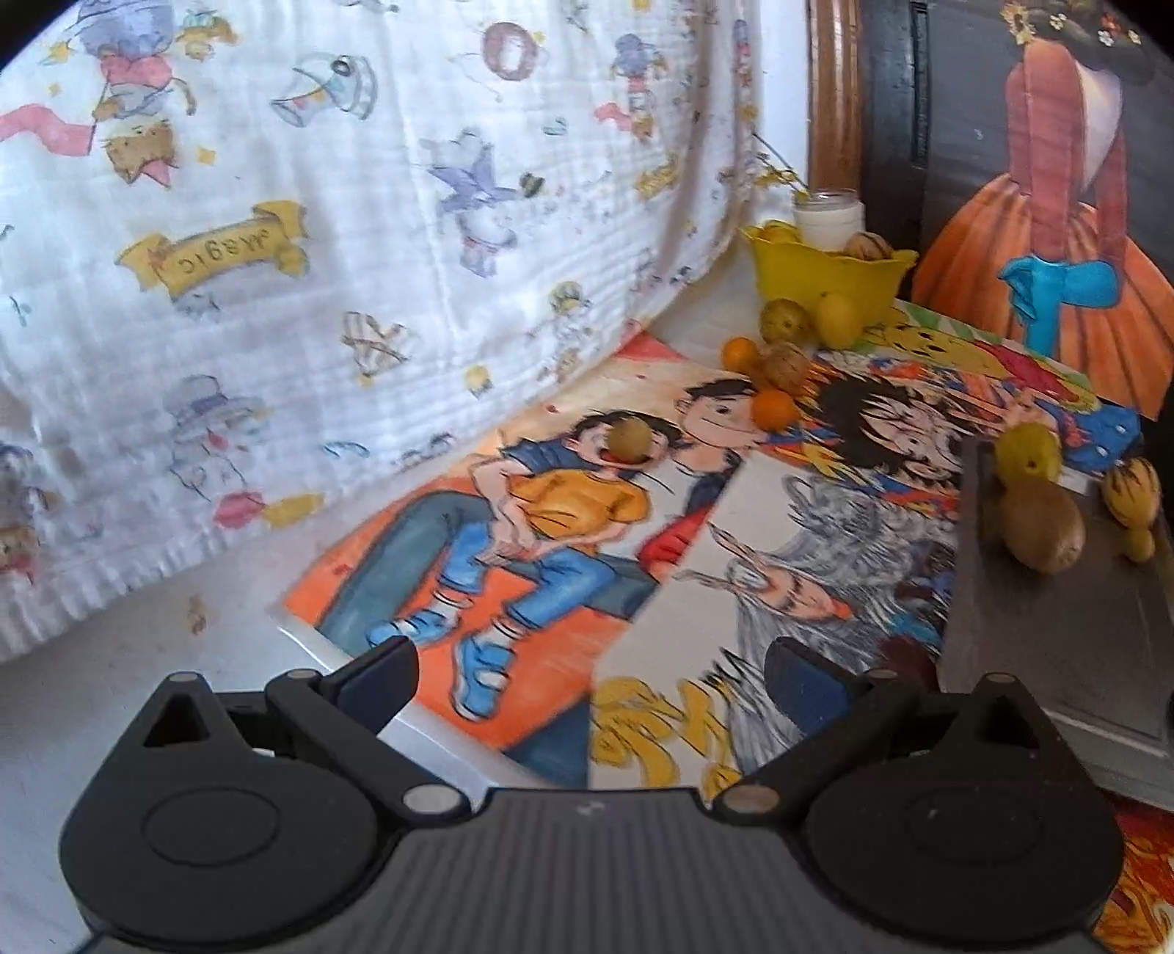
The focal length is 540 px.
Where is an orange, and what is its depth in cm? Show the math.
Position in the image: (772, 409)
Endpoints: (763, 390), (783, 430)
Size in the image = sqrt((783 - 763)^2 + (430 - 390)^2) = 45 px
Actual size ≈ 3.1 cm
Depth = focal length * actual size / size in the image = 540 * 3.1 / 45 = 37.2 cm
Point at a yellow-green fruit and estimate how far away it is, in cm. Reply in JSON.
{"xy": [837, 316], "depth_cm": 47.4}
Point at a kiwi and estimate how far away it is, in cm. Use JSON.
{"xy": [1041, 521], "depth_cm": 22.4}
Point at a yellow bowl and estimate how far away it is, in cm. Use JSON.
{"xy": [792, 269], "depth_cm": 51.1}
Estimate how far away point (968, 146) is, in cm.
57.7
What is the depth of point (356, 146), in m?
0.162
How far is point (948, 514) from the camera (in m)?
0.287
